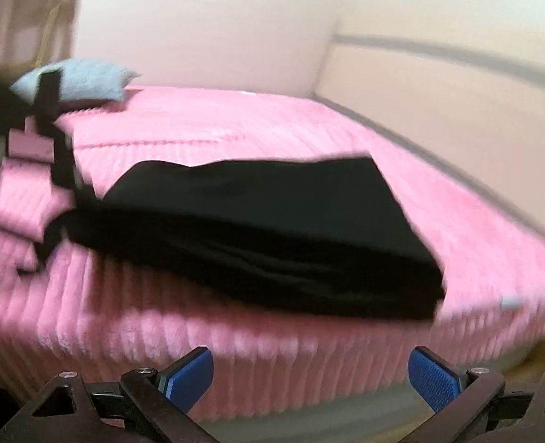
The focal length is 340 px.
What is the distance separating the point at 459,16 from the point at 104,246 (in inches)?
40.26

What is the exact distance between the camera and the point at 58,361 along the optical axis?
0.746ft

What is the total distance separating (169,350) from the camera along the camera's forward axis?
0.244 metres

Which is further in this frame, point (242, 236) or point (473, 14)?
point (473, 14)

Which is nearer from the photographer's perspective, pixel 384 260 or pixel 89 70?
pixel 384 260

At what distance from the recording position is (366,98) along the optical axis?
1181 millimetres

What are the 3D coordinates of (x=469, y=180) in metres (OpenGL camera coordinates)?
(0.459, 0.109, -0.727)

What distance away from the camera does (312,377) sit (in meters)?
0.293

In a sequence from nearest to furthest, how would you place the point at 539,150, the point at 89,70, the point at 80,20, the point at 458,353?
the point at 458,353 < the point at 539,150 < the point at 89,70 < the point at 80,20

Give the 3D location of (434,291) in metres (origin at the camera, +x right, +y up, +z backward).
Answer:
(0.147, -0.061, -0.289)

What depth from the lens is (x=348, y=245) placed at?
271mm

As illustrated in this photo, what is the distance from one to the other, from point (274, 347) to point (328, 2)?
1.636m

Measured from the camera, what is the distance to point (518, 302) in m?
0.361

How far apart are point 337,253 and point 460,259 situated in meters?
0.235

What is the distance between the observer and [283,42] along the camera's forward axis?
1.472m

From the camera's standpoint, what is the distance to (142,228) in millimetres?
273

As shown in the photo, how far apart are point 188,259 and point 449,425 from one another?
0.796ft

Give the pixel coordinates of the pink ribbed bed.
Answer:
[262,130]
